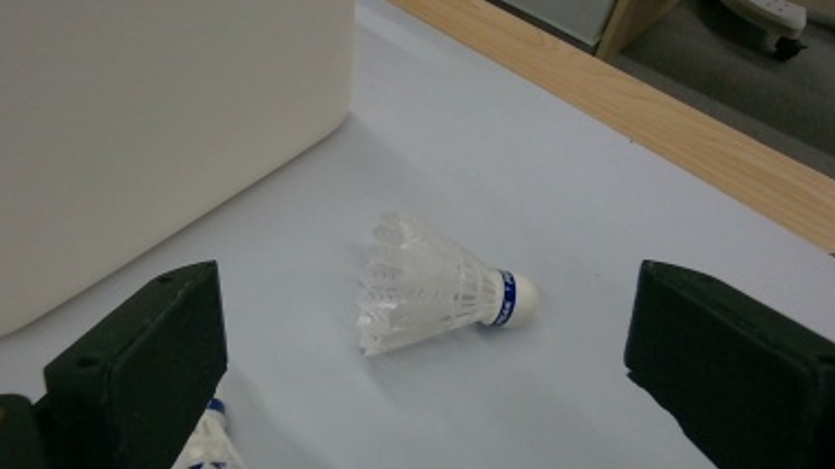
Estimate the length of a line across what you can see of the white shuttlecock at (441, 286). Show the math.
True span ≈ 4.8 cm
Endpoints: (429, 226), (450, 329)
Span in the image = √((450 − 429)² + (329 − 226)²) = 105 px
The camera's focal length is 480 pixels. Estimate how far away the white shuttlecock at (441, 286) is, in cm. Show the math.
Distance from the camera = focal length × true span / span in the image = 480 × 4.8 / 105 = 21.9 cm
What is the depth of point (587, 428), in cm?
20.4
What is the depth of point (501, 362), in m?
0.220
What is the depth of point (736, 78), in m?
1.395
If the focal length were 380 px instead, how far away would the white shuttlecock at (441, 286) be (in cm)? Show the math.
Distance from the camera = focal length × true span / span in the image = 380 × 4.8 / 105 = 17.4 cm
